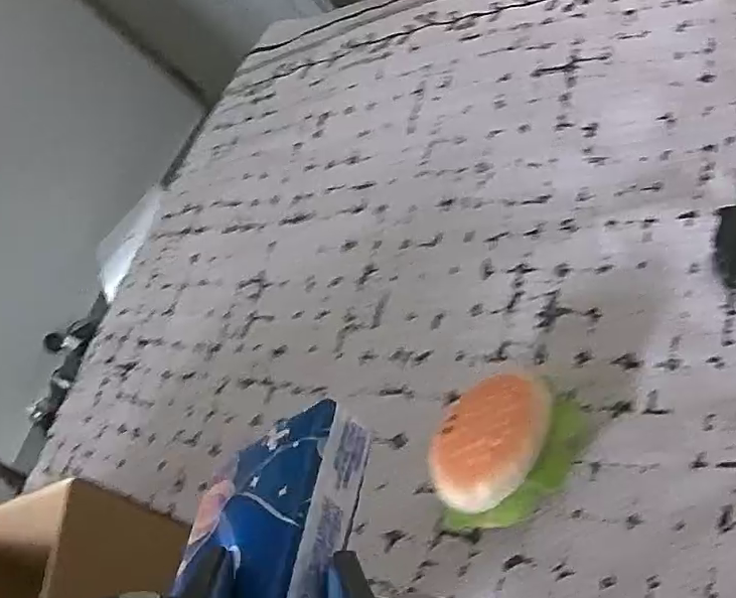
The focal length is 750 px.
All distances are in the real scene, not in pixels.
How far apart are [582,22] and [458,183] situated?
0.121 meters

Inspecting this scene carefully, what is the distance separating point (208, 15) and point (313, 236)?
112.2 centimetres

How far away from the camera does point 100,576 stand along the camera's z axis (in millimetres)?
276

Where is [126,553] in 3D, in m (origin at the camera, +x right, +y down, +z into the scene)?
(-0.100, 0.105, 0.290)

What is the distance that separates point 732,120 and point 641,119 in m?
0.048

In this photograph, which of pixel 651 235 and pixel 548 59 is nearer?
pixel 651 235

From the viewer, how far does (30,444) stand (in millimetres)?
1354

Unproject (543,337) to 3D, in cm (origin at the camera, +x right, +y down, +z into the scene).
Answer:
(7.2, 1.5, 30.5)

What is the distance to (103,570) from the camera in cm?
27.8

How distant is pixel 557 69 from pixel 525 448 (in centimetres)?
22.5

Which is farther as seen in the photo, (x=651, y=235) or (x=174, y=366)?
(x=174, y=366)

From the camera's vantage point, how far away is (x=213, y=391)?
0.424 m

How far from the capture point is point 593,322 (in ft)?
0.963

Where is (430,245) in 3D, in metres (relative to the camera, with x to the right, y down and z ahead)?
(0.032, -0.027, 0.379)

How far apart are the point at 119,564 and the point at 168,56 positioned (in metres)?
1.463

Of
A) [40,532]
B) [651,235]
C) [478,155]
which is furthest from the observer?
[478,155]

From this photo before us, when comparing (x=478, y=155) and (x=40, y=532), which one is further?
(x=478, y=155)

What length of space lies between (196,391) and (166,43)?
4.200 feet

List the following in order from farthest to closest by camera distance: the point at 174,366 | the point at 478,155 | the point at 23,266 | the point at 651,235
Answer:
1. the point at 23,266
2. the point at 174,366
3. the point at 478,155
4. the point at 651,235

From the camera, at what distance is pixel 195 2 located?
1.363 metres

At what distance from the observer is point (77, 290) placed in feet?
4.748

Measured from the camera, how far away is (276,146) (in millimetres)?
512

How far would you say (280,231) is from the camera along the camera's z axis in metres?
0.460
